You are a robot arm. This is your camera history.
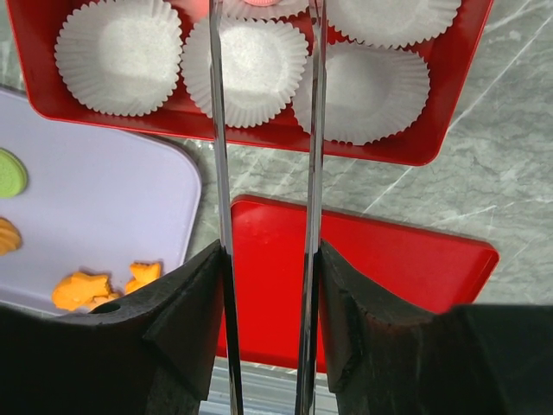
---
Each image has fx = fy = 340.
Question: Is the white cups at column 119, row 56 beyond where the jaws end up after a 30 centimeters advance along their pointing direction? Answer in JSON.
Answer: {"estimate": false}

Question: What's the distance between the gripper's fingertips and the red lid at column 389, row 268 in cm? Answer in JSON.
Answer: {"estimate_cm": 20.8}

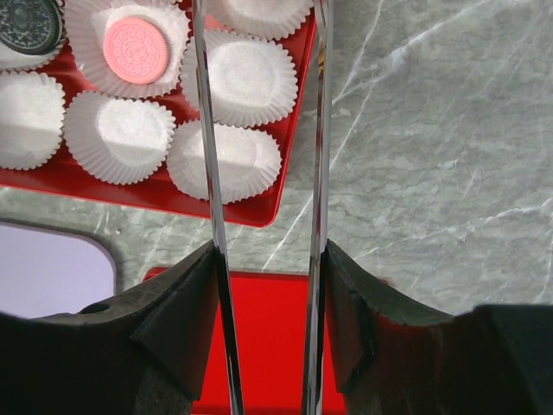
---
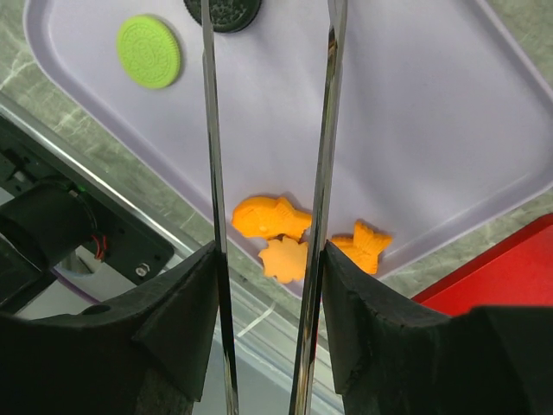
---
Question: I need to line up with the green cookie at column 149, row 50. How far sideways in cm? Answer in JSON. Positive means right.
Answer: {"right_cm": -8.2}

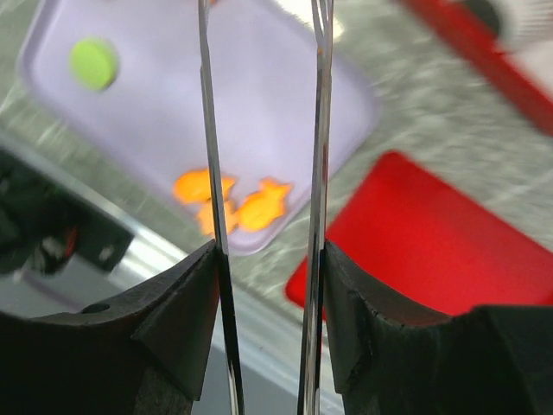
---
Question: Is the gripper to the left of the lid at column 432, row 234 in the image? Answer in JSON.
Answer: {"estimate": true}

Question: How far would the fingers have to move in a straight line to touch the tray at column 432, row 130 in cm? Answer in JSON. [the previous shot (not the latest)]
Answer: {"estimate_cm": 12.8}

